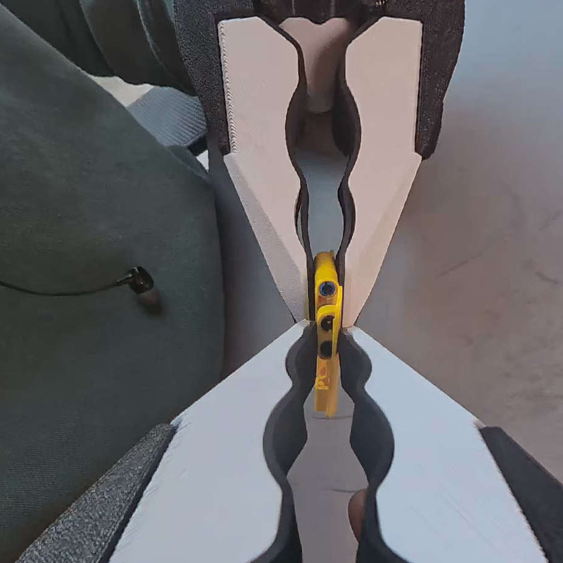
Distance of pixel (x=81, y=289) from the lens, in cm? 24.8 cm.
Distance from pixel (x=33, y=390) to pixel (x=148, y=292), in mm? 76 mm.
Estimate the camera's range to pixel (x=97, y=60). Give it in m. 0.386 m.
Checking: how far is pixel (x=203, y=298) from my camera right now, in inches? 11.4 in.
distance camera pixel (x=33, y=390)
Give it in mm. 214 mm.
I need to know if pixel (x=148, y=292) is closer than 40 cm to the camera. Yes.
